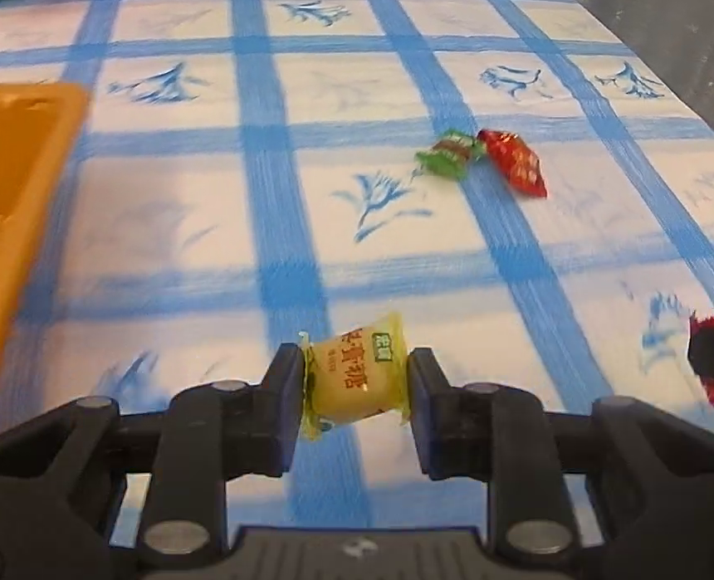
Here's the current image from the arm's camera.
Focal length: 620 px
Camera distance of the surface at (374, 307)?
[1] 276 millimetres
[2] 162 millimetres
1
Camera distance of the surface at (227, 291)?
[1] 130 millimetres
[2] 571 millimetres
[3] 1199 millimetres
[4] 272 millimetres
4
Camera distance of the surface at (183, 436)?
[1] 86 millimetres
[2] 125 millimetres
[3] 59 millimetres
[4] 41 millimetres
1
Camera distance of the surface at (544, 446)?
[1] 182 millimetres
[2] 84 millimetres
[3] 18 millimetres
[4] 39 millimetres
2
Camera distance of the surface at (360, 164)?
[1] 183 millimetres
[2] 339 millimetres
2
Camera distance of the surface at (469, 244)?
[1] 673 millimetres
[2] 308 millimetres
2
